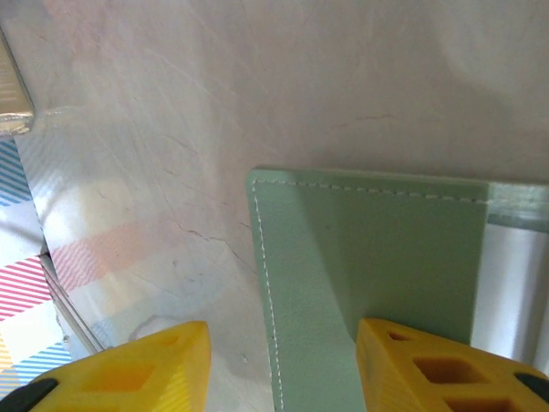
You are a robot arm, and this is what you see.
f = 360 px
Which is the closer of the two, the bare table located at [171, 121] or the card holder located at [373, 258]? From the camera's viewpoint, the closer of the bare table located at [171, 121] and the card holder located at [373, 258] is the card holder.
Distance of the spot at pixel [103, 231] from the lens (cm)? The camera is separated from the spot at pixel [103, 231] by 26.2 centimeters.
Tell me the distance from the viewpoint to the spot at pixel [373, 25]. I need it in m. The distance from the camera to the spot at pixel [373, 25] is 0.077 meters.
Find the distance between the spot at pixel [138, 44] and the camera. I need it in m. The depth of the spot at pixel [138, 44] is 0.146 meters.
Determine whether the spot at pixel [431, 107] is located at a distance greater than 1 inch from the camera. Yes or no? Yes
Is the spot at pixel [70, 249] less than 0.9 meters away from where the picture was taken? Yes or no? Yes
